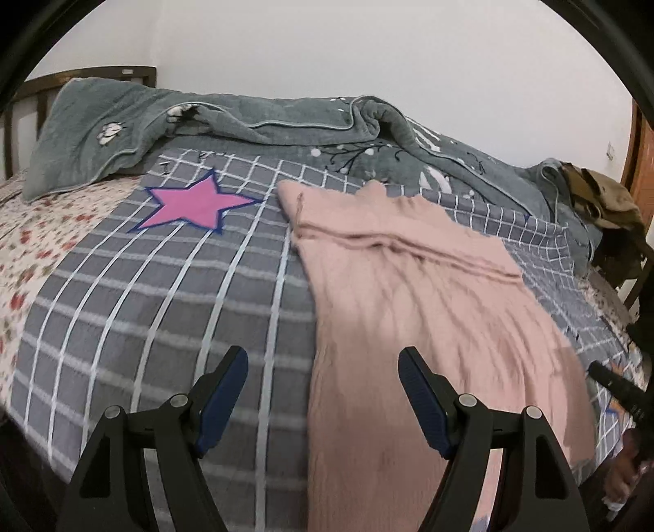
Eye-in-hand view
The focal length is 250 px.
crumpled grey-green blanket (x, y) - x=254, y=119
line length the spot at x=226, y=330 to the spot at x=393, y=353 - 11 cm
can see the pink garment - yes
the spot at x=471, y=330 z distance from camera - 19 cm
